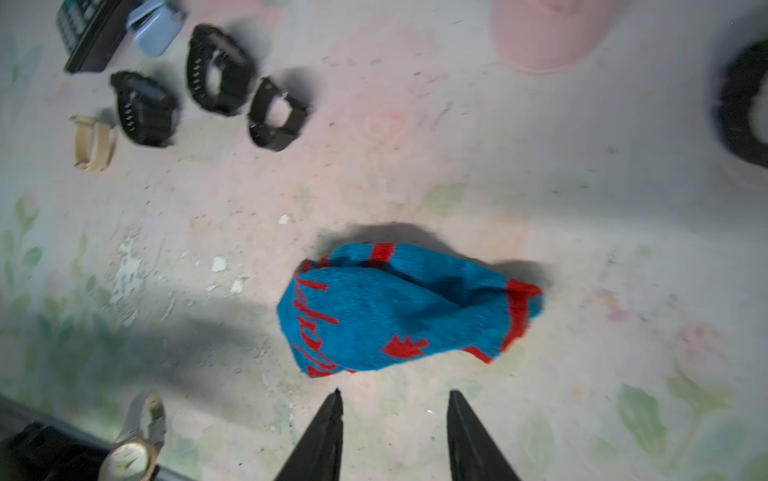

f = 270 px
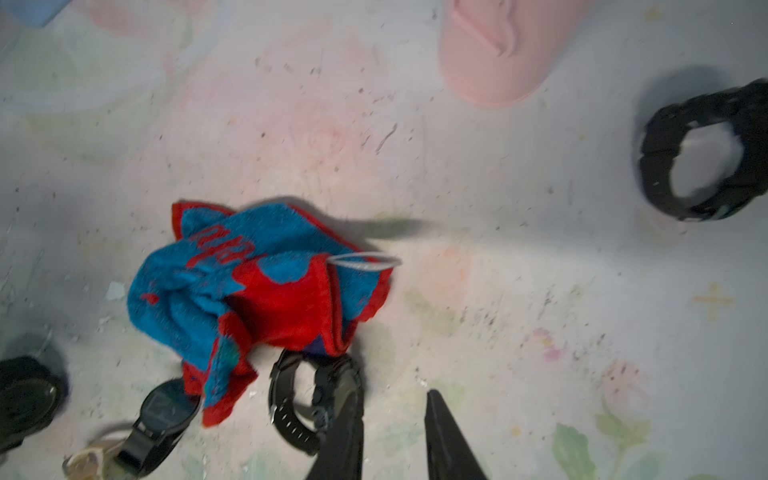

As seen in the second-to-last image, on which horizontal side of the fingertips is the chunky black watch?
Left
